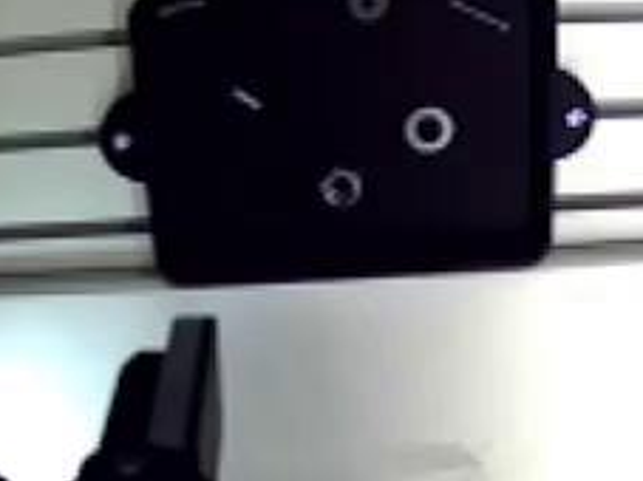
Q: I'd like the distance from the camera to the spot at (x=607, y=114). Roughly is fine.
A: roughly 53 cm
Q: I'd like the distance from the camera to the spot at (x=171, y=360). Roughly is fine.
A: roughly 15 cm
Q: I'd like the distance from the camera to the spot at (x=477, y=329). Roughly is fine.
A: roughly 57 cm
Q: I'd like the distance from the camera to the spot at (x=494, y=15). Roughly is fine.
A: roughly 50 cm
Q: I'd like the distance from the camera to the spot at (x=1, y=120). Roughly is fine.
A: roughly 53 cm
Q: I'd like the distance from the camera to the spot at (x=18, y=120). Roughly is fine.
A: roughly 53 cm
